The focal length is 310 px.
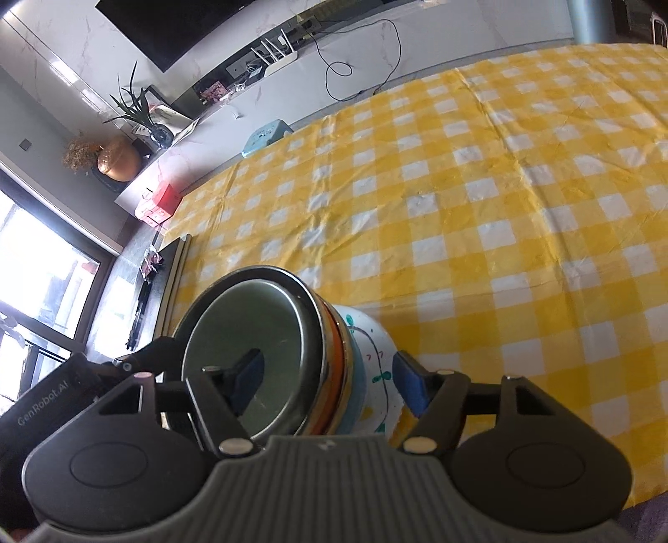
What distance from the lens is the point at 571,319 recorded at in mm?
172

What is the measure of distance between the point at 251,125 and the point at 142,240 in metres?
1.129

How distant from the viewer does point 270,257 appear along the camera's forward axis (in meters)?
0.372

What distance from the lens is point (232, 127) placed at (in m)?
1.484

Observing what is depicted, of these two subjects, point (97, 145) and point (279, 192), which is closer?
point (279, 192)

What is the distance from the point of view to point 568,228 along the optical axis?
7.90 inches

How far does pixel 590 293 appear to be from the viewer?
0.559ft

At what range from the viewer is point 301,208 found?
0.386 m

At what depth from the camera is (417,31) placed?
99.9cm

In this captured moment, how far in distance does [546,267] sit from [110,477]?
0.268 m

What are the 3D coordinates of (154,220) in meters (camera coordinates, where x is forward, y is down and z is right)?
(1.783, -0.396, -1.136)

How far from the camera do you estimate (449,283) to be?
0.239m

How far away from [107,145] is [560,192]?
2406 mm

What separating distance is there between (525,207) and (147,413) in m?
0.291

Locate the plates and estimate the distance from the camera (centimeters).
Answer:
(375, 347), 22.6 centimeters

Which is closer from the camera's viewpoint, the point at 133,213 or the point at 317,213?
the point at 317,213

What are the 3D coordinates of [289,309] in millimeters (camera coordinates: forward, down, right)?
(158, 14, -20)

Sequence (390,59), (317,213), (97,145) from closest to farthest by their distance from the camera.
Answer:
1. (317,213)
2. (390,59)
3. (97,145)
